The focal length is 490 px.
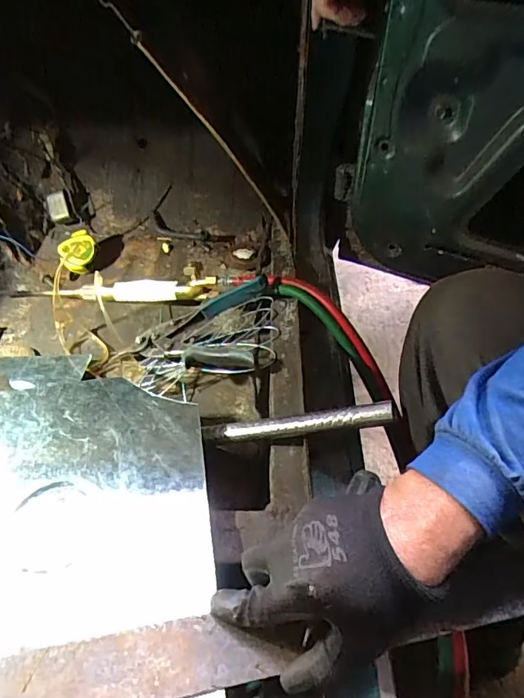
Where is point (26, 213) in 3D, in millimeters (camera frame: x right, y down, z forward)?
(-431, -249, 890)

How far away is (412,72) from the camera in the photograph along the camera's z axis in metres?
0.493

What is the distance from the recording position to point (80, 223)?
93.3 centimetres

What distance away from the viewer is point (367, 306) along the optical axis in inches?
45.33

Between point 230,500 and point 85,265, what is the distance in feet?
1.651

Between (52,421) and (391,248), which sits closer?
(52,421)

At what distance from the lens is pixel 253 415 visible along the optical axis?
2.029 feet

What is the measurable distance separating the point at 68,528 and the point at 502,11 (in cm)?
61.3

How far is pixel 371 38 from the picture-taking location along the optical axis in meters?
0.562

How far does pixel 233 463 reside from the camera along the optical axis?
1.830 ft

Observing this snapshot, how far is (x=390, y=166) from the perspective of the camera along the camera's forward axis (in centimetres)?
58.1

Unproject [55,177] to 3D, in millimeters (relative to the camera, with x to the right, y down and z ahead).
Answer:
(-392, -325, 922)

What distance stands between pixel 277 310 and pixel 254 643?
1.338 feet

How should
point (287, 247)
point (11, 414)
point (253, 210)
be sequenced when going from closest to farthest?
point (11, 414)
point (287, 247)
point (253, 210)

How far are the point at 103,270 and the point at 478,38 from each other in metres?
0.627

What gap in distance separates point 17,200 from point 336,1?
66.4 cm

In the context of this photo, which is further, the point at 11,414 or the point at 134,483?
the point at 11,414

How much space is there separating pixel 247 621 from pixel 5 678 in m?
0.174

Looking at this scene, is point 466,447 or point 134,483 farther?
point 134,483

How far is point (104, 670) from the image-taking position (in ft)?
1.124

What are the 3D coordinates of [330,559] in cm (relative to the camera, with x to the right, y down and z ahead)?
(4.4, 13.5, 31.1)

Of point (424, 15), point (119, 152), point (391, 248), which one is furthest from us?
point (119, 152)

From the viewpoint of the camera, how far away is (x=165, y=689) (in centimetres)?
33.3
